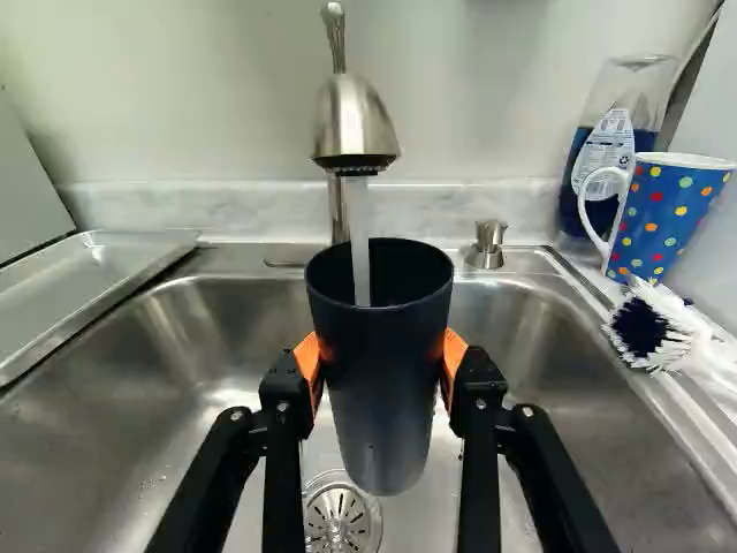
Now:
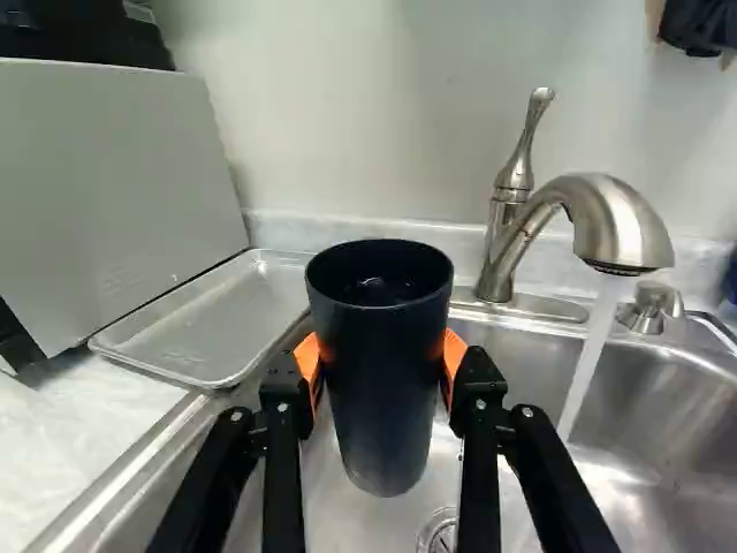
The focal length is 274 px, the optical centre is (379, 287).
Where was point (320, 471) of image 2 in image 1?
[180, 471]
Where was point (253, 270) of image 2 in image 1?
[86, 255]
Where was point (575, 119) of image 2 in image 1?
[404, 57]
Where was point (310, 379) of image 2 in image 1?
on the gripper
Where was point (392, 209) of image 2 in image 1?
[242, 169]
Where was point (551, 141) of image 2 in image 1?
[386, 82]
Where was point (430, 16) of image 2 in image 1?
out of view
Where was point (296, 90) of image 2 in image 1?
[95, 31]
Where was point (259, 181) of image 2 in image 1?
[76, 147]
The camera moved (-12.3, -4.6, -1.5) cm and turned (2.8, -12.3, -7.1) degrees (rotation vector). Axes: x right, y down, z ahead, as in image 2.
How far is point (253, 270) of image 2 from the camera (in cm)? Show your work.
In image 1: (86, 255)
Lens distortion: too large to triangulate
Depth ≈ 55.9 cm
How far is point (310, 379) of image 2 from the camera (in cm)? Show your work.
In image 1: it moves with the camera, so can't triangulate
Depth ≈ 14.1 cm
